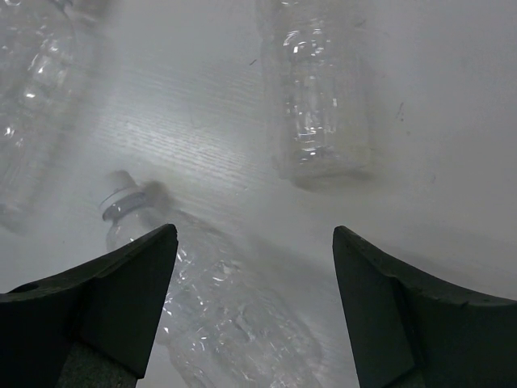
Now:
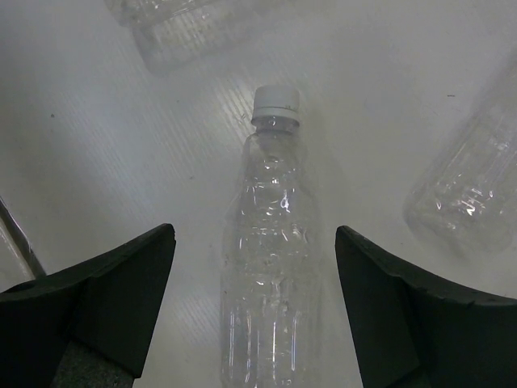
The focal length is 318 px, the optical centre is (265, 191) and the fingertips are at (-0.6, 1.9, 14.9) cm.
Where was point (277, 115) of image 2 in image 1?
[116, 200]
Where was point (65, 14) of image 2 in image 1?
out of view
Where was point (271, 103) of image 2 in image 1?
[105, 195]
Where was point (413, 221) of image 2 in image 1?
[303, 181]
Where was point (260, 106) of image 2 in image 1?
[100, 203]
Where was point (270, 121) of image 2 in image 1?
[115, 209]
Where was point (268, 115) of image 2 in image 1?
[109, 206]
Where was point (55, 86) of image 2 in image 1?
out of view
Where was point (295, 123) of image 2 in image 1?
[140, 194]
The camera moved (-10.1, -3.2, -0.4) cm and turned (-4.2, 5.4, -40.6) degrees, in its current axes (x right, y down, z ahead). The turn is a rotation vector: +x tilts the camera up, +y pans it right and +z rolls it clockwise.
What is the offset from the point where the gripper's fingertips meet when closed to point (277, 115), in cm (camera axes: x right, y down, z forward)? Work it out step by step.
Same point in image 1: (116, 200)
Lens distortion: small
Corrected for the turn = (116, 200) rotated by (4.2, -5.4, 40.6) degrees = (119, 63)
Parallax in x = 119 - 277 = -158 px
Pixels from centre = 119 - 265 = -146 px
Depth = (focal length * move right - pixels from centre * move ahead) / parallax = (318 * (-10.1) - (-146) * (-0.4)) / (-158) = (-3211.8 - 58.4) / (-158) = -3270.2 / (-158) = 20.7 cm
Right of the camera = (x - centre x) * depth / focal length = (277 - 265) * 20.7 / 318 = 0.8 cm
Down from the camera = (y - centre y) * depth / focal length = (115 - 191) * 20.7 / 318 = -4.9 cm
Offset = (right, down, depth) - fingertips = (0.8, -4.9, 20.7) - (-0.6, 1.9, 14.9) = (1.4, -6.8, 5.8) cm
If I closed now, would that point be between the fingertips? no
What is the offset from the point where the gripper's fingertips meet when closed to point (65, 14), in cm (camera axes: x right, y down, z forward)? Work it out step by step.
Same point in image 1: out of view, so can't triangulate
Estimated depth ~ 24.3 cm
Right of the camera ~ -15.5 cm
Down from the camera ~ -13.8 cm
Offset = (right, down, depth) - fingertips = (-15.5, -13.8, 24.3) - (-0.6, 1.9, 14.9) = (-14.9, -15.7, 9.4) cm
If I closed now, would that point be between the fingertips? no
